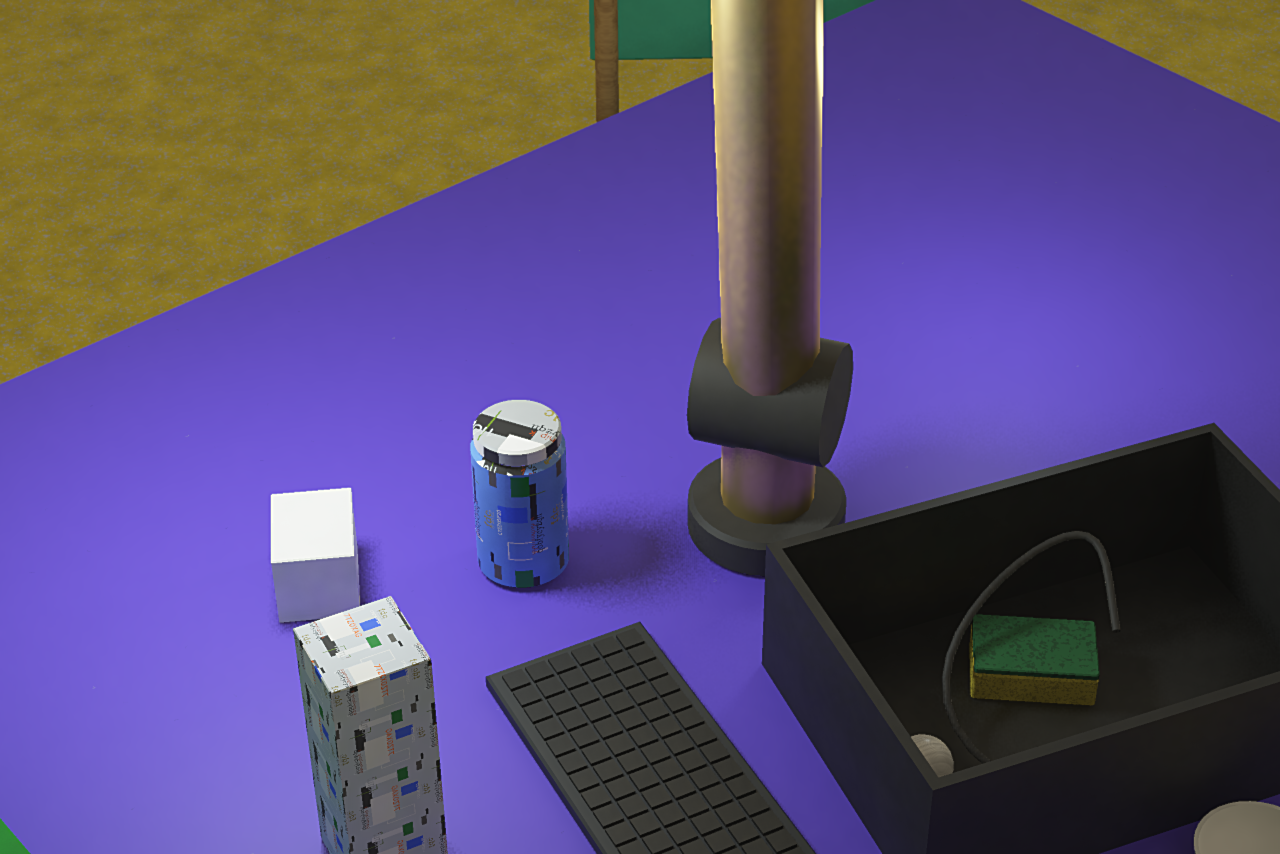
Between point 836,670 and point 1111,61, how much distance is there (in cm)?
110.4

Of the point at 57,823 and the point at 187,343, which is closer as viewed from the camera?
the point at 57,823

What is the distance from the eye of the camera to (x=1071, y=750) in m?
1.510

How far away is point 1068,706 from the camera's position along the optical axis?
1.701 metres

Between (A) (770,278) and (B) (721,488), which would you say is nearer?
(A) (770,278)

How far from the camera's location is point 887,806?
5.125ft

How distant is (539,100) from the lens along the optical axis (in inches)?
155.70

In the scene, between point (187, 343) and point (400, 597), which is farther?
point (187, 343)

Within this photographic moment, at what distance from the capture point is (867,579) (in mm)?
1719

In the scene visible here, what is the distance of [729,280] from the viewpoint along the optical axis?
167.2cm

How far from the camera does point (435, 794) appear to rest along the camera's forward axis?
153.4cm

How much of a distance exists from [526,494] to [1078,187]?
2.600 feet

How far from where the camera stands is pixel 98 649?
1.759m

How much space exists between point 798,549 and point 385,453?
0.435 m

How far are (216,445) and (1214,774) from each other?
871 mm

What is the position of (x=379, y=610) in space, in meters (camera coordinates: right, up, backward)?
(-0.170, -0.119, -1.497)

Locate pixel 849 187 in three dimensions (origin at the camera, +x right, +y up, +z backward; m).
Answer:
(0.207, 0.237, -2.273)
